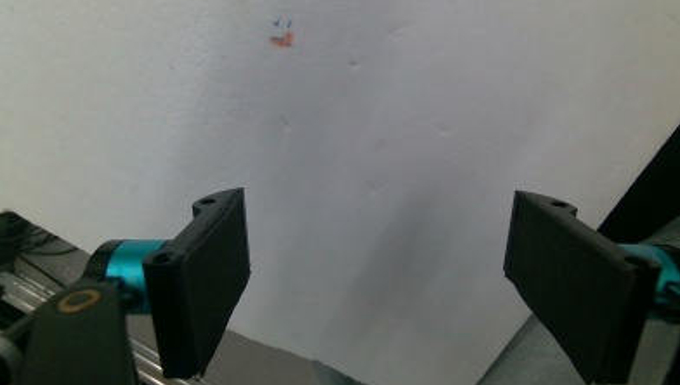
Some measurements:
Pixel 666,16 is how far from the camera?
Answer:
About 128mm from the camera.
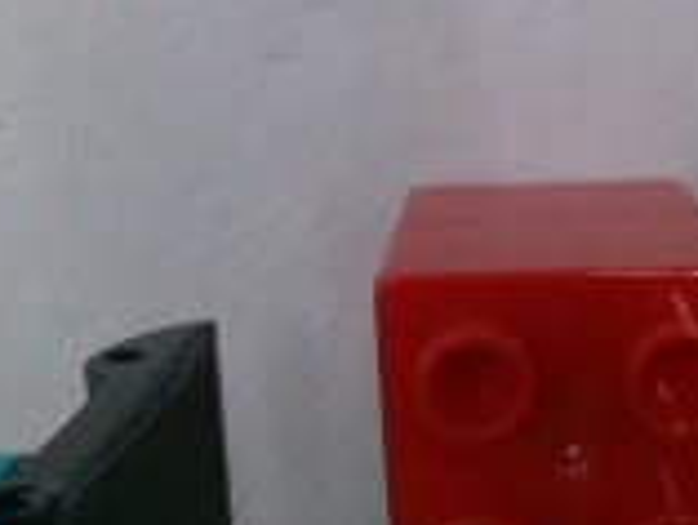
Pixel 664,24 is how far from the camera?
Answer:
About 105mm from the camera.
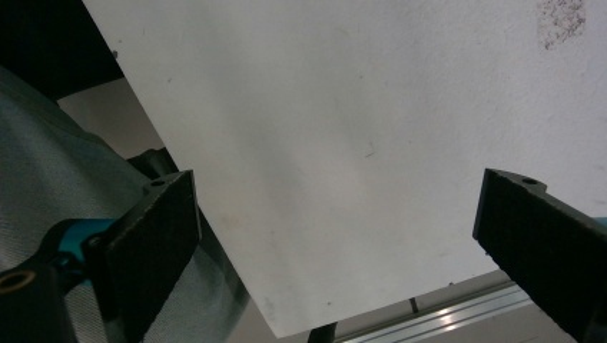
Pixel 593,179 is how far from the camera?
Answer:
About 183mm from the camera.
